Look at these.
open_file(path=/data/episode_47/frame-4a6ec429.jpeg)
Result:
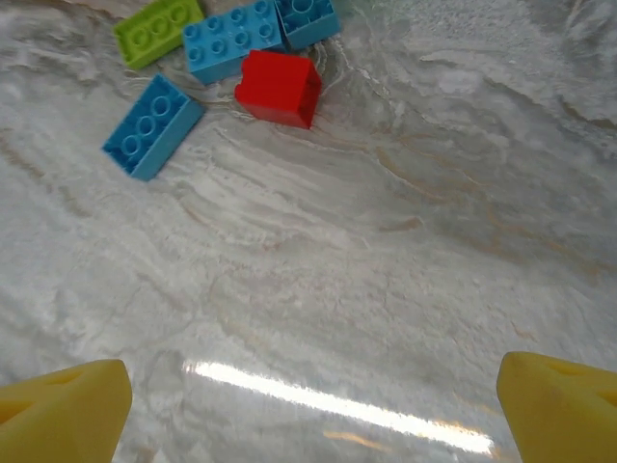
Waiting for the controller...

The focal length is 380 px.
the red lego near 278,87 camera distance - 21.4 cm.
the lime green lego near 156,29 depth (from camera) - 26.1 cm.
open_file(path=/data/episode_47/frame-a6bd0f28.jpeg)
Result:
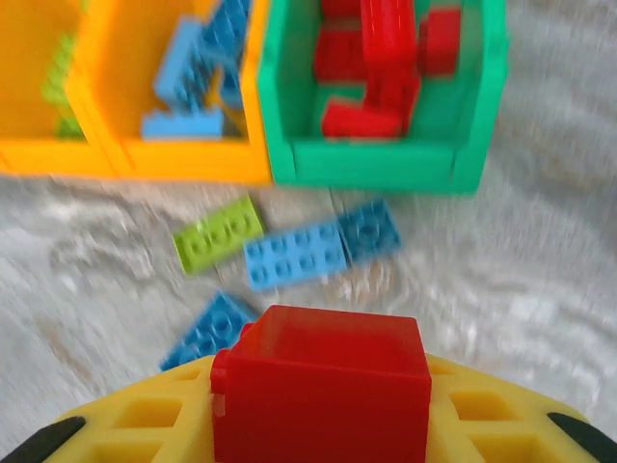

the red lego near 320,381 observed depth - 6.2 cm.
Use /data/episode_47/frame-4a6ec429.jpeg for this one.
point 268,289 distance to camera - 24.1 cm.
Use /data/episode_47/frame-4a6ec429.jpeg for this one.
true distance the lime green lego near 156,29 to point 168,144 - 8.6 cm.
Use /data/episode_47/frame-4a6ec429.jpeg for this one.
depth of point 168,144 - 24.7 cm.
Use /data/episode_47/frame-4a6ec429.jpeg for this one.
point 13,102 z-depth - 29.4 cm.
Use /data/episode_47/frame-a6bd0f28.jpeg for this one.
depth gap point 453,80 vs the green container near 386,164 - 3.6 cm.
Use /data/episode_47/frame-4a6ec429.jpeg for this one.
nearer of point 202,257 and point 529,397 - Point 529,397.
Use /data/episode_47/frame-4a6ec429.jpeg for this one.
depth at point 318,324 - 23.2 cm.
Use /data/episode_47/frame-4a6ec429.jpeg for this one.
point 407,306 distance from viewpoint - 22.2 cm.
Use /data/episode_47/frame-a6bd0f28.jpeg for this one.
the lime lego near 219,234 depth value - 26.5 cm.
